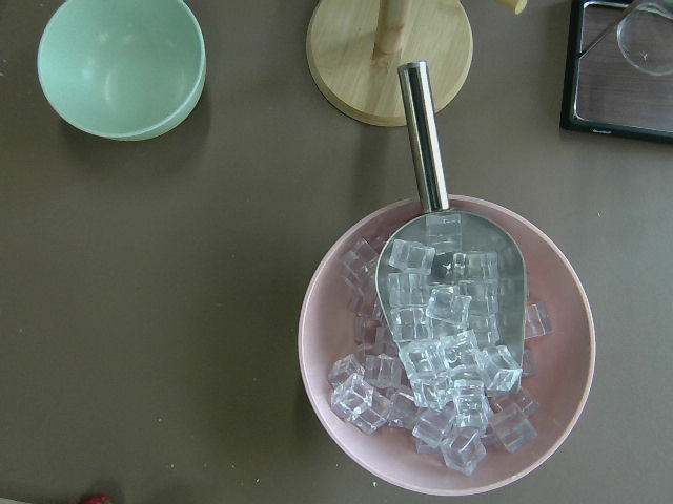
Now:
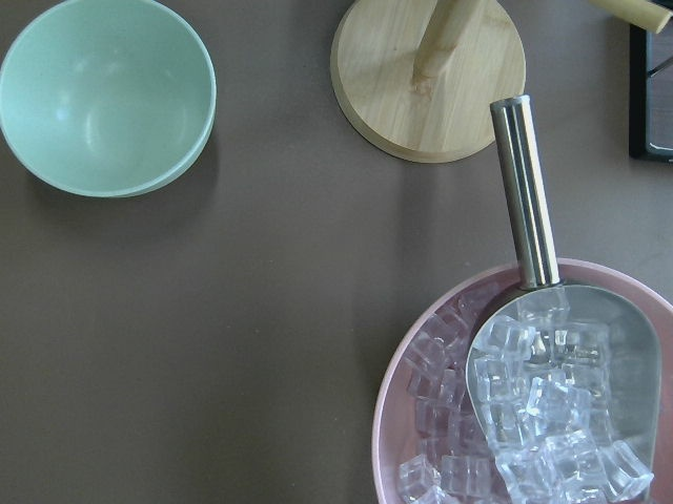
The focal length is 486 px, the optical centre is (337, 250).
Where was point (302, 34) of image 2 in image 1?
[285, 15]
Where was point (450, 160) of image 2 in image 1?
[402, 124]
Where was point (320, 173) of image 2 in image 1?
[292, 131]
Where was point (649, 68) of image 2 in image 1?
[579, 50]
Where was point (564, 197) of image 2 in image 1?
[498, 160]
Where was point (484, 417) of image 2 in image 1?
[393, 319]
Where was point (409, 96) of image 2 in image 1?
[369, 69]
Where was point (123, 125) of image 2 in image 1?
[135, 86]
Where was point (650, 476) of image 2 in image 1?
[519, 370]
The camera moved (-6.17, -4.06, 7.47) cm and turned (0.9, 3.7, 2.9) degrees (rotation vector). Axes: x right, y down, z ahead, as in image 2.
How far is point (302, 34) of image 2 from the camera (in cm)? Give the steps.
In image 1: (285, 15)
Lens distortion: small
With the camera's turn undone = (285, 15) rotated by (-0.9, -3.7, -2.9) degrees = (242, 26)
Parallax in x = 242 - 302 = -60 px
Pixels from centre = 242 - 337 = -95 px
Depth = (focal length * move right - pixels from centre * move ahead) / parallax = (486 * (-6.17) - (-95) * 7.47) / (-60) = (-2998.62 - (-709.65)) / (-60) = -2288.97 / (-60) = 38.1 cm
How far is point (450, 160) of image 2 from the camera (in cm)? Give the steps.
In image 1: (402, 124)
Lens distortion: small
With the camera's turn undone = (402, 124) rotated by (-0.9, -3.7, -2.9) degrees = (364, 131)
Parallax in x = 364 - 450 = -86 px
Pixels from centre = 364 - 337 = 27 px
Depth = (focal length * move right - pixels from centre * move ahead) / parallax = (486 * (-6.17) - 27 * 7.47) / (-86) = (-2998.62 - 201.69) / (-86) = -3200.31 / (-86) = 37.2 cm
